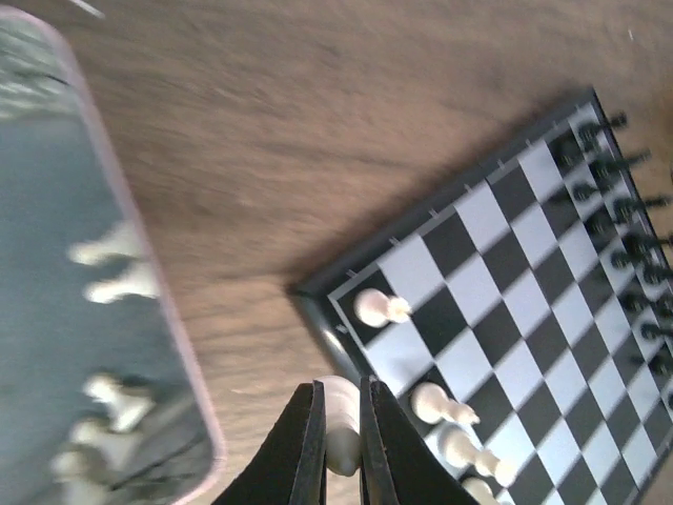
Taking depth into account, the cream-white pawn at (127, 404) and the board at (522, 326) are 22.2 cm apart.
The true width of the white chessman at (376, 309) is 1.7 cm.
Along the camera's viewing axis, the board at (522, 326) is 25.9 cm out.
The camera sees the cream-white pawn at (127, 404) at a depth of 16.4 cm.
